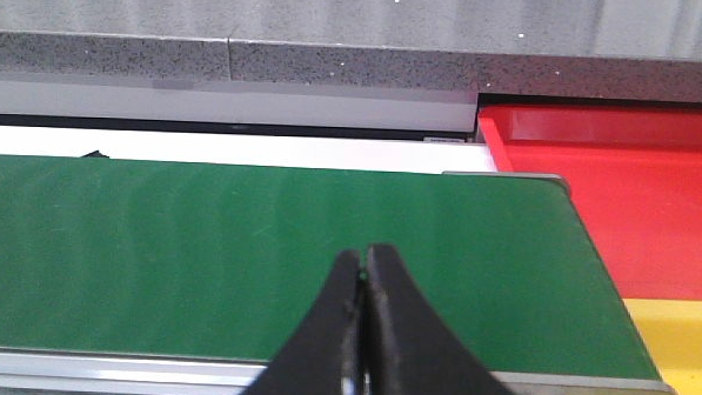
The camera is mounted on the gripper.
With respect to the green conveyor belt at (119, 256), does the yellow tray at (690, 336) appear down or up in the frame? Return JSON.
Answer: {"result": "down"}
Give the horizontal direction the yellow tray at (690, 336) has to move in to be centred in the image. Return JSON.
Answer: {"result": "left"}
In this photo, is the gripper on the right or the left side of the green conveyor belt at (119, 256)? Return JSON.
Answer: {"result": "right"}
